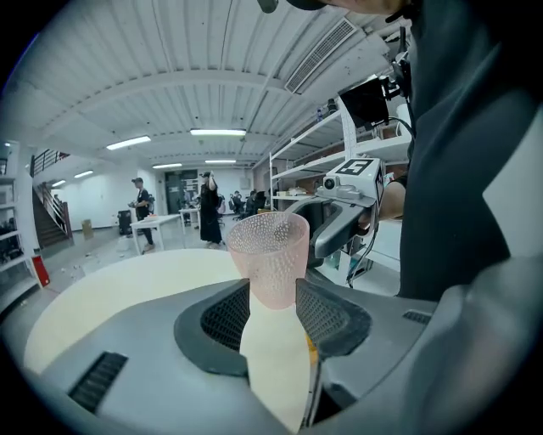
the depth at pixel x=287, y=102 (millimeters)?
About 2108 mm
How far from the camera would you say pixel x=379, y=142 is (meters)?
About 0.696 m
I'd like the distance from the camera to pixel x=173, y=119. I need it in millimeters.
About 2087 mm
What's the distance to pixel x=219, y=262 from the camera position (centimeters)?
About 59.5 cm
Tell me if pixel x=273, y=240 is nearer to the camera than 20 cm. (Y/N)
Y
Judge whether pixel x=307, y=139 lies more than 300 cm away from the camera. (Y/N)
N
